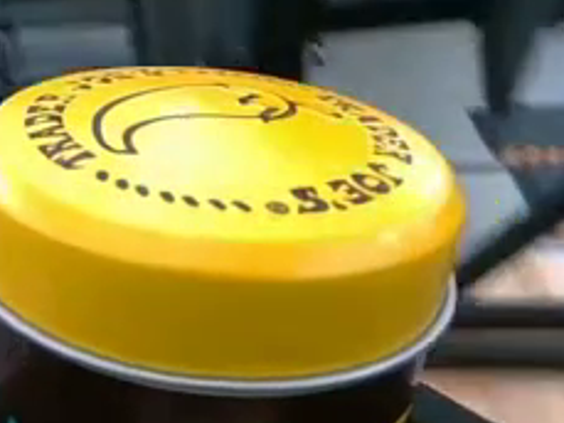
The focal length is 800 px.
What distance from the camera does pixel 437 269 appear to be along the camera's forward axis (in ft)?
0.23

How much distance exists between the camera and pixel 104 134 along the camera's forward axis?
7.1 cm

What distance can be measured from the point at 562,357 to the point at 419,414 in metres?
0.62

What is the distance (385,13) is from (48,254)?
1005 millimetres

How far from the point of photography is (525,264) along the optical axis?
0.81 meters

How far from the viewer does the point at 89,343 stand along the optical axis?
61mm

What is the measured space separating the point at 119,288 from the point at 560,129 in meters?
3.08

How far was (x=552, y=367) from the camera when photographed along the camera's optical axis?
2.191 feet

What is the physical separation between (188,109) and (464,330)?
2.090ft

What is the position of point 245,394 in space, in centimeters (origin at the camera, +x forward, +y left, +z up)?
(6.2, 0.3, -1.4)

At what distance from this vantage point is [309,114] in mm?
82

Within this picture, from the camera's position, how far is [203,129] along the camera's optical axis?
75 millimetres

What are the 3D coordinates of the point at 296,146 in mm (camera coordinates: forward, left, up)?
(74, -1, 6)

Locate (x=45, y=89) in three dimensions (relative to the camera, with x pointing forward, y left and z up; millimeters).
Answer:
(81, 25, 13)

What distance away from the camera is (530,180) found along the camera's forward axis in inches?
104.61

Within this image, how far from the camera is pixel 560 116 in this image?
3102mm

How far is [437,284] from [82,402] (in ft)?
0.10
